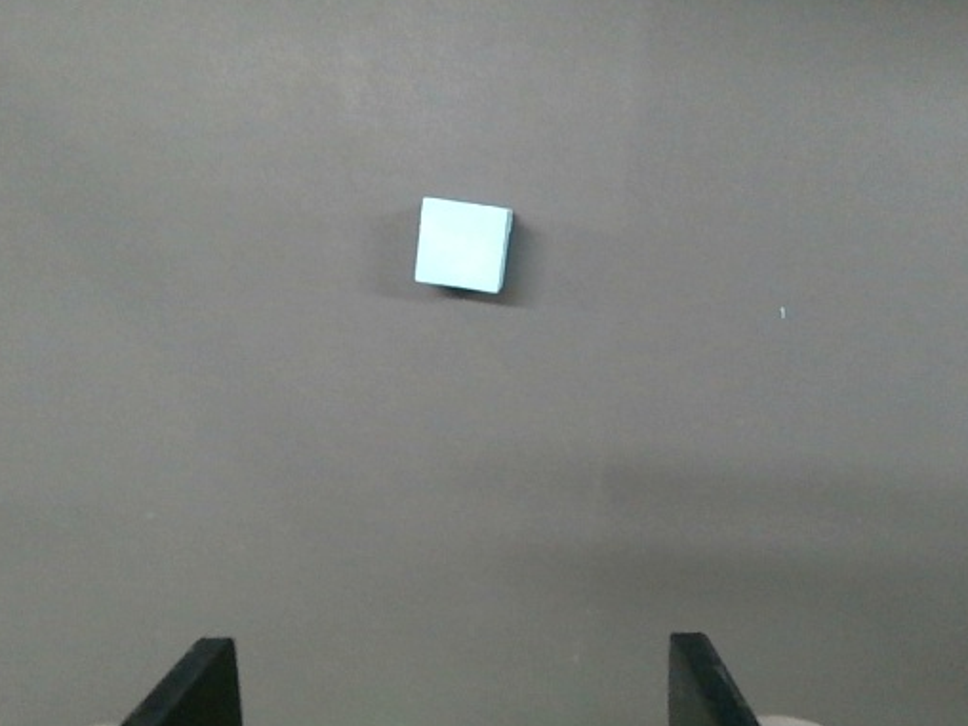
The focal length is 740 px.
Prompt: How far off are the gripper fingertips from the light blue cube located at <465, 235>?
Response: Approximately 15.6 in.

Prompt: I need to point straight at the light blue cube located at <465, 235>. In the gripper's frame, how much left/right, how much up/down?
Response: 0.6 in left, 5.9 in up.

